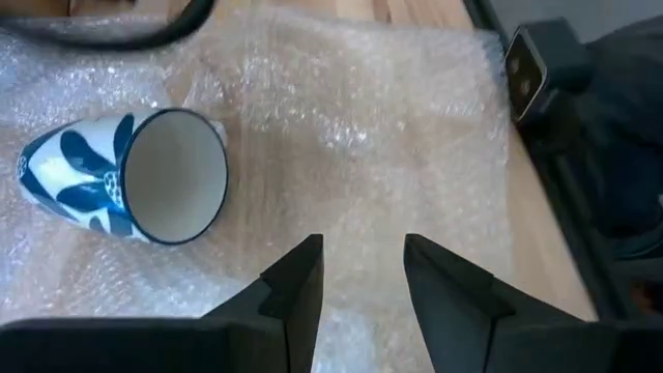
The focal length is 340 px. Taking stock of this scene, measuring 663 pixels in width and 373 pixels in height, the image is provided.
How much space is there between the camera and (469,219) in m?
0.215

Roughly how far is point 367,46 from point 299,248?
0.252 meters

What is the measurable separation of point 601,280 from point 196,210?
253 mm

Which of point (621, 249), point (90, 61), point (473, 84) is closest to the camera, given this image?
point (621, 249)

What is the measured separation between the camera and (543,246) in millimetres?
200

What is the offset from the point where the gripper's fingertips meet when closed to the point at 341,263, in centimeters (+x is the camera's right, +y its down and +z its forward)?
(-0.6, 2.9, 10.8)

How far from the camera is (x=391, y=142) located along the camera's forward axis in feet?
0.820

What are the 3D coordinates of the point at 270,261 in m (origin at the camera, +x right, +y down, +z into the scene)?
(-0.043, 0.048, 0.227)

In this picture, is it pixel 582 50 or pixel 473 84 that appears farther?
pixel 473 84

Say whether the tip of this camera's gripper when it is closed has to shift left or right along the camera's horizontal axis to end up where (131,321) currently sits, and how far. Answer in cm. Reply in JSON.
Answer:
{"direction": "left", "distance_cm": 3.2}

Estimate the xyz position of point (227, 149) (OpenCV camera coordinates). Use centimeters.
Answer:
(-8.8, -3.3, 27.6)

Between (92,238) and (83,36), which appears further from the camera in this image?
(83,36)

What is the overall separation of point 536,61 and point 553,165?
6.7cm

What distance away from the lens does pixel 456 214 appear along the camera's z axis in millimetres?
217

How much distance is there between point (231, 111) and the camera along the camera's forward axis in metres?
0.294

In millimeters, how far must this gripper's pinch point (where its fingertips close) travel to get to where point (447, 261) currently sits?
32

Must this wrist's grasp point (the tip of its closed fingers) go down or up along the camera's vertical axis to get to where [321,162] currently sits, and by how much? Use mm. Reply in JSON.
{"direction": "up", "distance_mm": 40}

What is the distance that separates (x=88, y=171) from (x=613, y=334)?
8.60 inches

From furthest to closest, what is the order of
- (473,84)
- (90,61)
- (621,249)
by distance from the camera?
(90,61), (473,84), (621,249)

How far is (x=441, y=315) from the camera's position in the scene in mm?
79

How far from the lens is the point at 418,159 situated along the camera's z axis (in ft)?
0.787

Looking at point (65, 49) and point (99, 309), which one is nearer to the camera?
point (99, 309)

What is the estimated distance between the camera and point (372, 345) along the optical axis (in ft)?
0.635

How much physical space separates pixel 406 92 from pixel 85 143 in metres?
0.218

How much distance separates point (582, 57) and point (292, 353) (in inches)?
8.58

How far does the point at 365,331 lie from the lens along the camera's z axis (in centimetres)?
19.8

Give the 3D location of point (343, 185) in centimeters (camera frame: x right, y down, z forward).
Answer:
(0.7, -0.3, 24.2)
